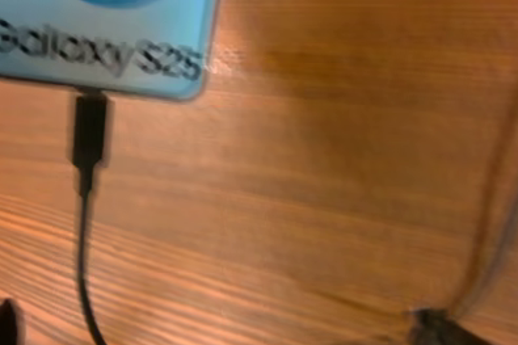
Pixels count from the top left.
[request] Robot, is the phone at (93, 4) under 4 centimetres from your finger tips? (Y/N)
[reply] N.
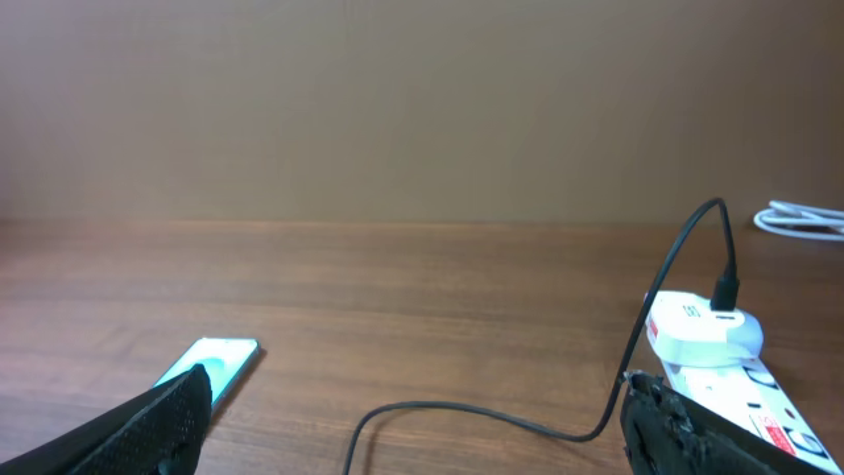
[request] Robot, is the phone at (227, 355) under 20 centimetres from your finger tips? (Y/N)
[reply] N.
